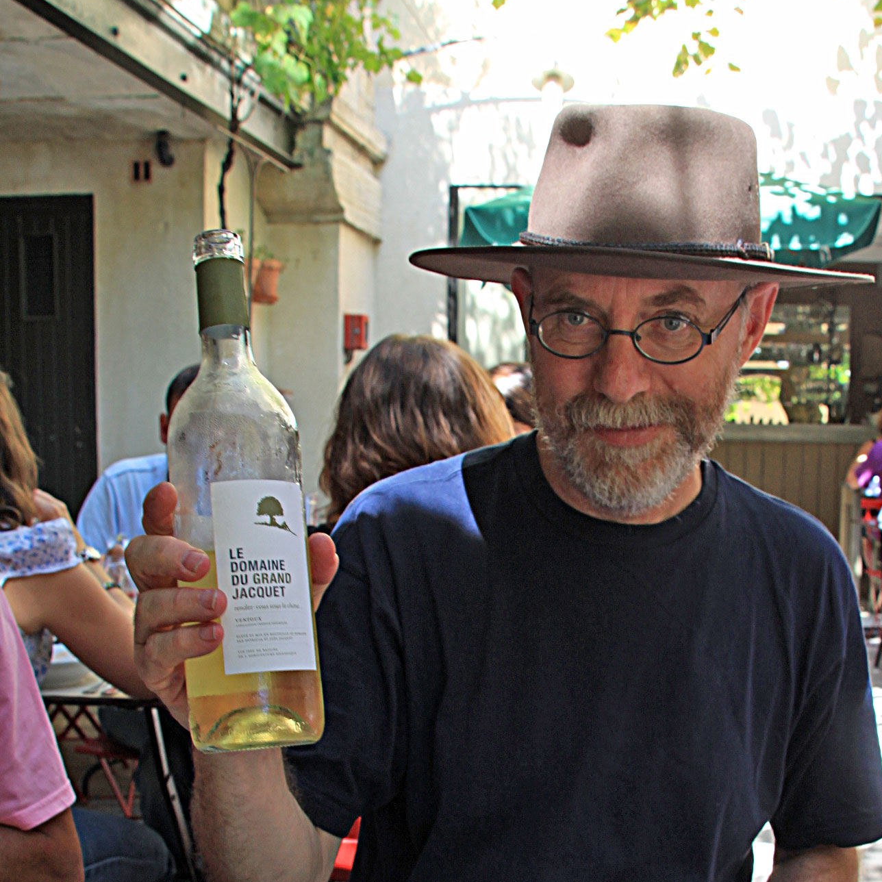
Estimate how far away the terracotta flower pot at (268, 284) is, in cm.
646.5
